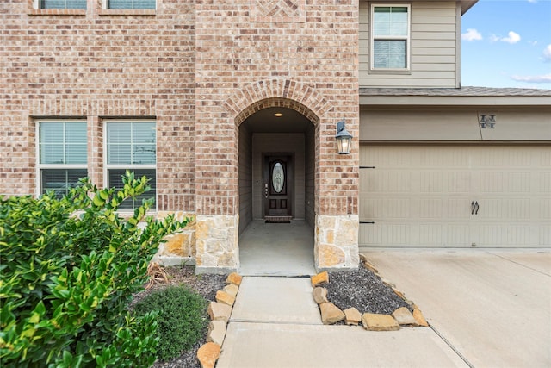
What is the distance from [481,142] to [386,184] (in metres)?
1.90

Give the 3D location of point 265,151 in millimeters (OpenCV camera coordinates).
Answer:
(-321, -1060, 8211)

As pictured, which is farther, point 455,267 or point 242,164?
point 242,164

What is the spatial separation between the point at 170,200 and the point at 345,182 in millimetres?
2613

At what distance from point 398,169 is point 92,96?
17.3ft

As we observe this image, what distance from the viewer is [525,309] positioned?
284 centimetres

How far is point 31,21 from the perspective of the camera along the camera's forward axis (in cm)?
377

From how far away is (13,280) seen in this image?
3.48 ft

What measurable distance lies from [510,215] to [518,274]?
1600 millimetres

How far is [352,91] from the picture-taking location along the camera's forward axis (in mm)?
3496

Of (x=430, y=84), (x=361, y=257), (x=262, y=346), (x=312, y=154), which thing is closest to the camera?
(x=262, y=346)

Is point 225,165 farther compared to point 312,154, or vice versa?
point 312,154

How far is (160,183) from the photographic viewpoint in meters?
3.86

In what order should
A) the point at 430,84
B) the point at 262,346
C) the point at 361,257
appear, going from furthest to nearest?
the point at 430,84 → the point at 361,257 → the point at 262,346

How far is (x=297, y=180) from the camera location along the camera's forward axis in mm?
8242

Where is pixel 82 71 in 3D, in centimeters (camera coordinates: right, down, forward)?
(-289, -169, 379)

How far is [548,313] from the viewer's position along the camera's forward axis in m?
2.77

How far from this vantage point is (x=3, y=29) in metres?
3.76

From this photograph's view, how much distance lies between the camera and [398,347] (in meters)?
2.25

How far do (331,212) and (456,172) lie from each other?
9.85ft

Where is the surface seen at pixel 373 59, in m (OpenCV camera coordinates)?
(1.93, -2.45, 5.00)

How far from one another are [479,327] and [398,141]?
310cm

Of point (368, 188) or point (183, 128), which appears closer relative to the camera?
point (183, 128)
